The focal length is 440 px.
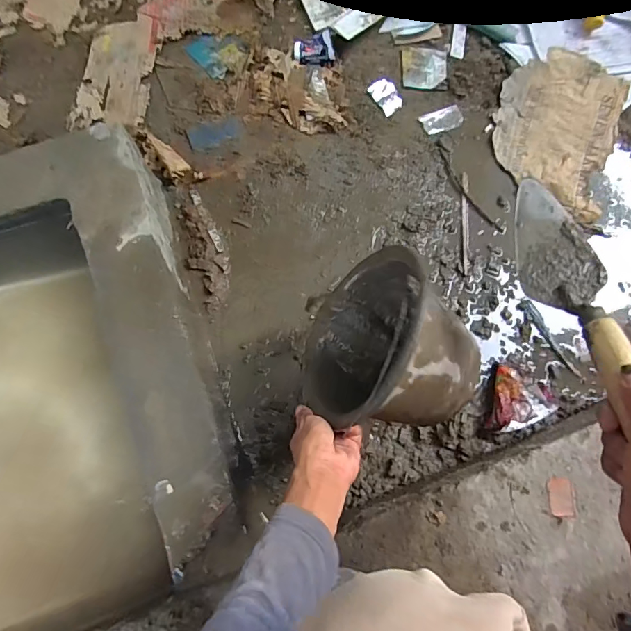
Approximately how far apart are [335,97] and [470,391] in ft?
2.546

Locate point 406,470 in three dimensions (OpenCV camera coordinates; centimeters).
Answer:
(16.1, 27.4, 77.2)

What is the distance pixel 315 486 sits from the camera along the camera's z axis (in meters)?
0.445

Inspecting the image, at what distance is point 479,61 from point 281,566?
1199mm

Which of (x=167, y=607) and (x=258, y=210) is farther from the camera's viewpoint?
(x=258, y=210)

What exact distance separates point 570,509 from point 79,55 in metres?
1.353

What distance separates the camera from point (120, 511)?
2.037 feet

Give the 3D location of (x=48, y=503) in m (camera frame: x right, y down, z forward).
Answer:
(-0.398, 0.281, 0.651)

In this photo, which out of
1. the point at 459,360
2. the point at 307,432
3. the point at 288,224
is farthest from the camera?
the point at 288,224

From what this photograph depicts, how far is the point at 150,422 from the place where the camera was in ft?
2.027

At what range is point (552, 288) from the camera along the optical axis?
475 mm

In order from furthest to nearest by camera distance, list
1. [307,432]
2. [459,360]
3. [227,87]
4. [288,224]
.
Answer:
1. [227,87]
2. [288,224]
3. [459,360]
4. [307,432]

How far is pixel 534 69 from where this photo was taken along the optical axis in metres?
1.070

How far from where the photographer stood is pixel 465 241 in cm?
95.5

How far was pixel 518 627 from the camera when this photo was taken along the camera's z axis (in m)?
0.224

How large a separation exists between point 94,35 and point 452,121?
0.894 m

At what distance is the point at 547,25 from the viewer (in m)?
1.087

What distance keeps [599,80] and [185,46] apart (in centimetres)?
101.3

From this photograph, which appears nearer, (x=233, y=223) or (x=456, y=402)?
(x=456, y=402)

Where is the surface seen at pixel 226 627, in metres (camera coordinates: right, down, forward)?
(-0.068, 0.239, 0.334)

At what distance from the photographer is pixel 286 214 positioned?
92.9cm

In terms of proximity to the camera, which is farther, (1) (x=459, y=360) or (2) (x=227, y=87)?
(2) (x=227, y=87)

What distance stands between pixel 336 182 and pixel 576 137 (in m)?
0.613
